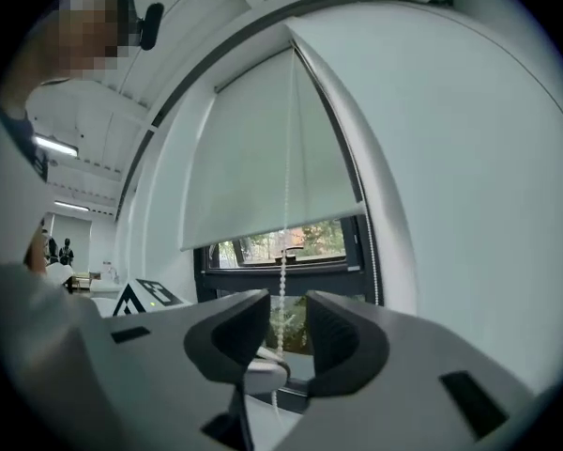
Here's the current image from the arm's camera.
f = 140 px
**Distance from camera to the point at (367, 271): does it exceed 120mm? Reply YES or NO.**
YES.

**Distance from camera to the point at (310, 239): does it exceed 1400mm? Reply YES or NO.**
NO.

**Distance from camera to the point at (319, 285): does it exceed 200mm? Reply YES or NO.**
YES.

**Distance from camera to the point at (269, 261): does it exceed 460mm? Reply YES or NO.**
YES.

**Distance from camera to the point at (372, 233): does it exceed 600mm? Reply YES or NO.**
NO.

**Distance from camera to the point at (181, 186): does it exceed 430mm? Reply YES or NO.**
YES.

